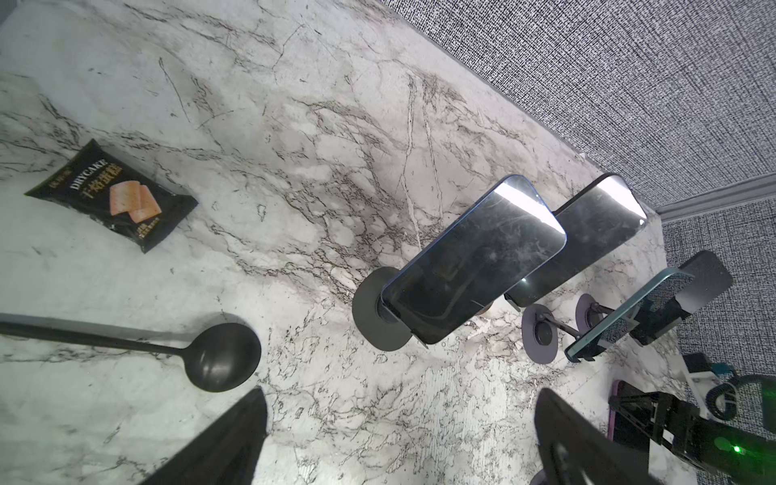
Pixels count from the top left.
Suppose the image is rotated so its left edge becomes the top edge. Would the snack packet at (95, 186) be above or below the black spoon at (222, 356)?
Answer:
above
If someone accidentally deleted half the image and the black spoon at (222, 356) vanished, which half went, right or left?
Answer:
left
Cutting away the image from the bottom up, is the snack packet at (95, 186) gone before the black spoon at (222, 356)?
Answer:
no
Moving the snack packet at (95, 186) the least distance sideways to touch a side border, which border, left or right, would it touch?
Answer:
left
